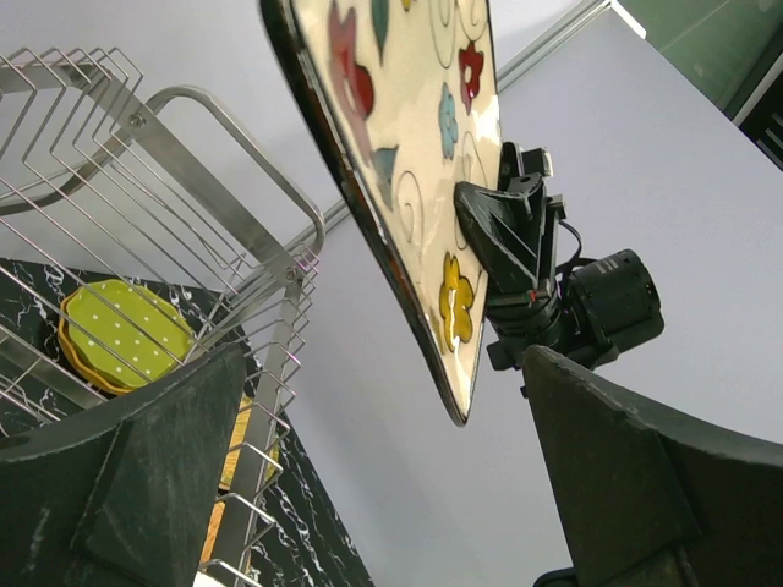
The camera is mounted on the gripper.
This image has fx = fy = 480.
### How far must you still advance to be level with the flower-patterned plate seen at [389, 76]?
About 7.3 cm.

